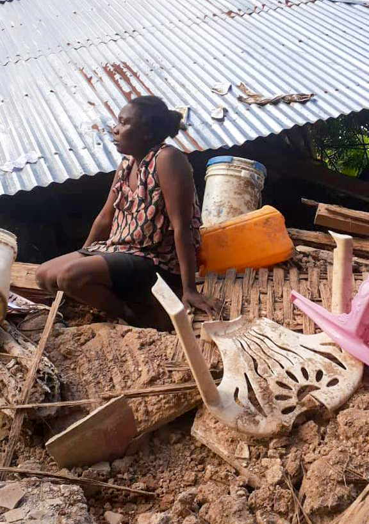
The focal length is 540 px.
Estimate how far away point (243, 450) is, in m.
1.800
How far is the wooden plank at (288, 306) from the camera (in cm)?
265.6
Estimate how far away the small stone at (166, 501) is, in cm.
170.1
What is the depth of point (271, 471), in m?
1.677
